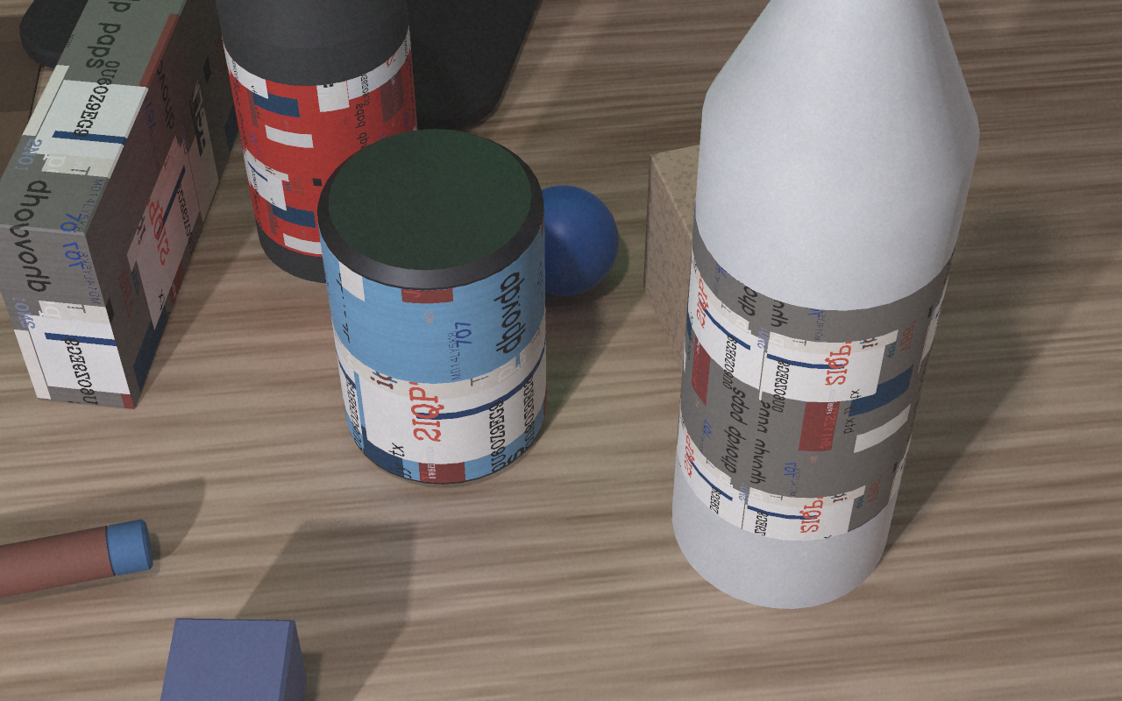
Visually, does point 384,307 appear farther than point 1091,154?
No

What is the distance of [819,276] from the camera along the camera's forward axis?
488 mm

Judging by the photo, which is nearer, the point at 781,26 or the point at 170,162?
the point at 781,26

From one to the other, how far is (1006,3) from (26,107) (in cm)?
44.2

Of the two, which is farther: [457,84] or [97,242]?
[457,84]

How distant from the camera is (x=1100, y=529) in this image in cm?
63.1

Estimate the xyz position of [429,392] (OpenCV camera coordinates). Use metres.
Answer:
(-0.044, 0.014, 0.602)

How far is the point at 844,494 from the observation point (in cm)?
56.4

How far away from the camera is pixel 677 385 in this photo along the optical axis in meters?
0.68

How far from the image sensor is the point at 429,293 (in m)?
0.56

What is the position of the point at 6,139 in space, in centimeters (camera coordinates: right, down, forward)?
(-23.5, -8.9, 76.3)

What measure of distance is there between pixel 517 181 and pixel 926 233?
6.14 inches

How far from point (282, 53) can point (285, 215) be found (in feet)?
0.27

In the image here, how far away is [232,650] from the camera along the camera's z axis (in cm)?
55.6

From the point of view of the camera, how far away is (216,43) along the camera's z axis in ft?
2.38

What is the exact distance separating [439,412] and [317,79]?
12.6 centimetres

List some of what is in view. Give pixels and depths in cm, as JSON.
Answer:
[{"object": "can", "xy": [437, 302], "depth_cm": 56.8}]

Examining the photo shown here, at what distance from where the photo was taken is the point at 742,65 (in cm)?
47.7
